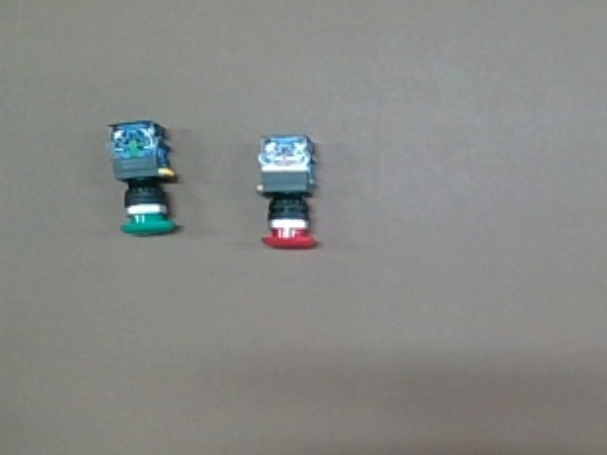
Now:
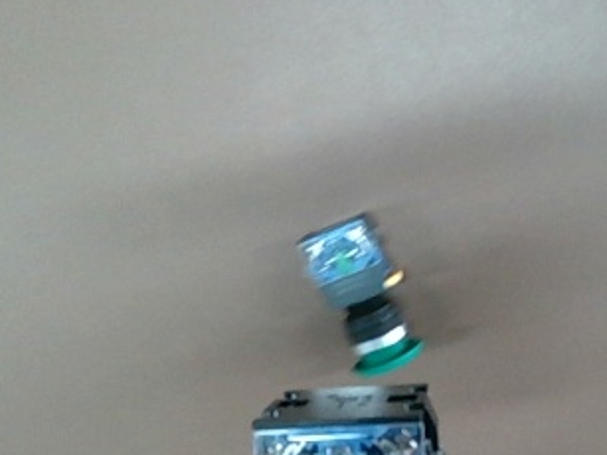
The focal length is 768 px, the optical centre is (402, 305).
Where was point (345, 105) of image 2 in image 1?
[171, 54]
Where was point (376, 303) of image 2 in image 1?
[148, 182]
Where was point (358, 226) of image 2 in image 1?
[151, 128]
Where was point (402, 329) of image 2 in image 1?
[162, 208]
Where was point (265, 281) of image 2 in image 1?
[85, 157]
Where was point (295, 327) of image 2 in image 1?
[96, 195]
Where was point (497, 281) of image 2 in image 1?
[240, 201]
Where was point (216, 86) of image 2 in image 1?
[92, 18]
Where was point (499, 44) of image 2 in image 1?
[279, 44]
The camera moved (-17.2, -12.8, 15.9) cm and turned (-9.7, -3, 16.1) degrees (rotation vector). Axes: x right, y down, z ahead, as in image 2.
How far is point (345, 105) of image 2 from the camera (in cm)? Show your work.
Same point in image 1: (171, 54)
Lens distortion: small
With the camera's turn undone = (171, 54) rotated by (9.7, 3, -16.1) degrees = (119, -18)
Shift in x = 119 − 345 = -226 px
Pixels from centre = 119 − 402 = -283 px
Depth = (focal length × move right − pixels from centre × move ahead) ÷ shift = (768 × (-17.2) − (-283) × 15.9) ÷ (-226) = (-13209.6 − (-4499.7)) ÷ (-226) = -8709.9 ÷ (-226) = 38.5 cm
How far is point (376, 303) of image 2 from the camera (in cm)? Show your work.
Same point in image 1: (148, 182)
Lens distortion: small
With the camera's turn undone = (148, 182) rotated by (9.7, 3, -16.1) degrees = (141, 121)
Shift in x = 141 − 376 = -235 px
Pixels from centre = 141 − 402 = -261 px
Depth = (focal length × move right − pixels from centre × move ahead) ÷ shift = (768 × (-17.2) − (-261) × 15.9) ÷ (-235) = (-13209.6 − (-4149.9)) ÷ (-235) = -9059.7 ÷ (-235) = 38.6 cm
